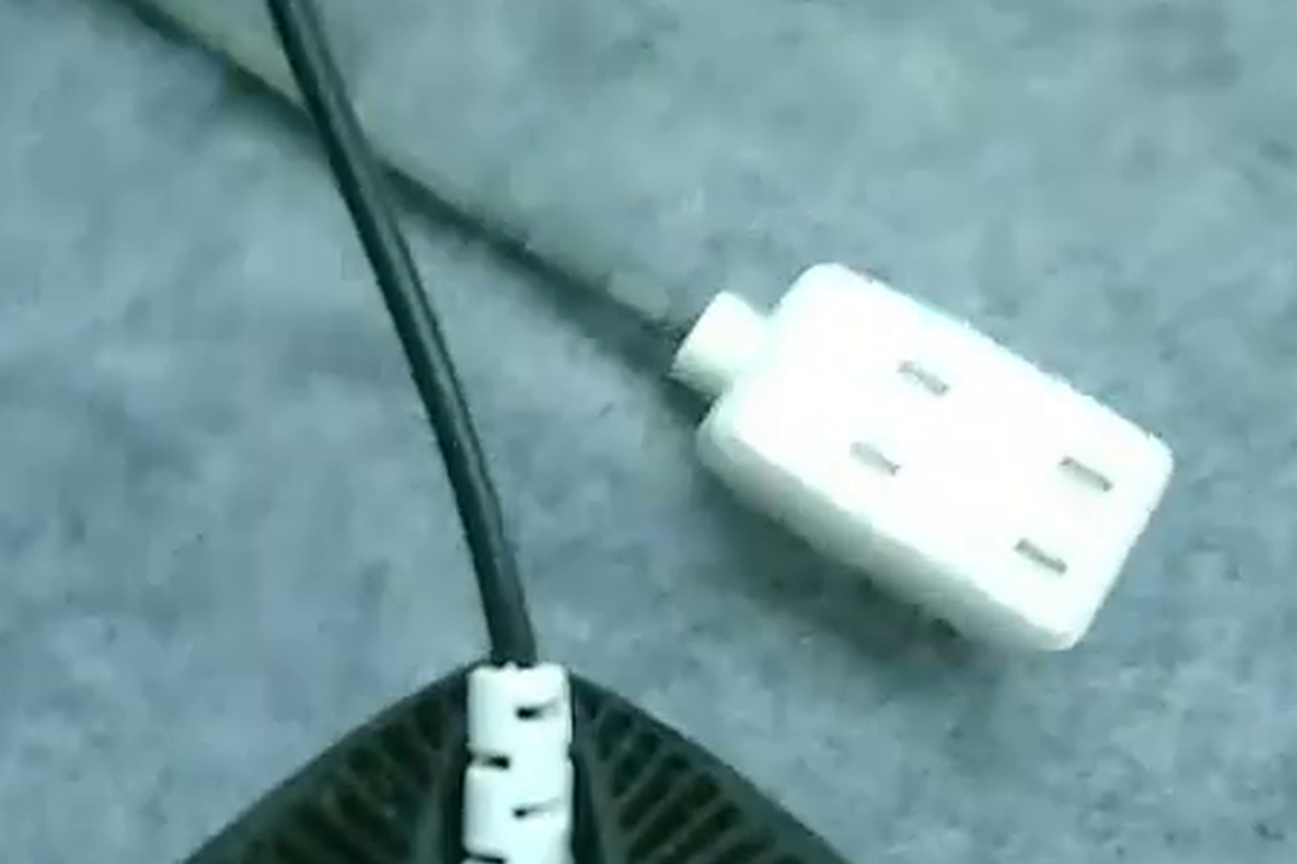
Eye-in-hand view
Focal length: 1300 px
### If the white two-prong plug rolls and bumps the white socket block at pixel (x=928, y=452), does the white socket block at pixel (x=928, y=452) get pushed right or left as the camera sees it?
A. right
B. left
A

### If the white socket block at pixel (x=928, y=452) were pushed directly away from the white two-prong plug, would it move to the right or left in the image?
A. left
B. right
B

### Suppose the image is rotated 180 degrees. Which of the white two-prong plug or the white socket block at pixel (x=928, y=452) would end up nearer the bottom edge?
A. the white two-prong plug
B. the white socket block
B

